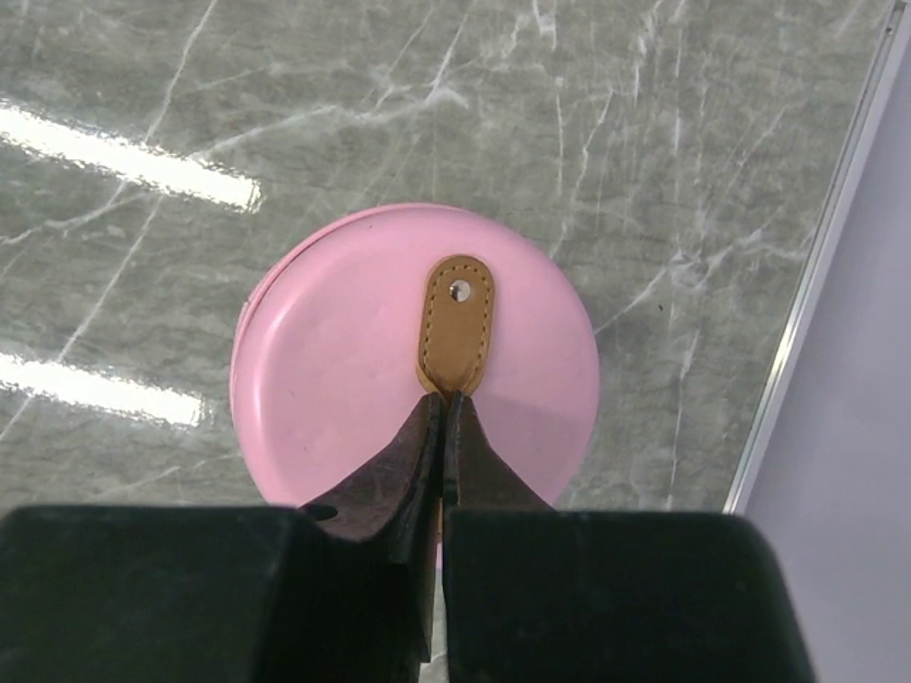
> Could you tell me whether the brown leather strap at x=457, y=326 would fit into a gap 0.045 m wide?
Yes
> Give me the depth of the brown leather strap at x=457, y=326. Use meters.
The estimated depth of the brown leather strap at x=457, y=326 from the camera is 0.150 m.
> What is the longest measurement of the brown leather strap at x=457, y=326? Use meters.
In real life, the brown leather strap at x=457, y=326 is about 0.038 m long.
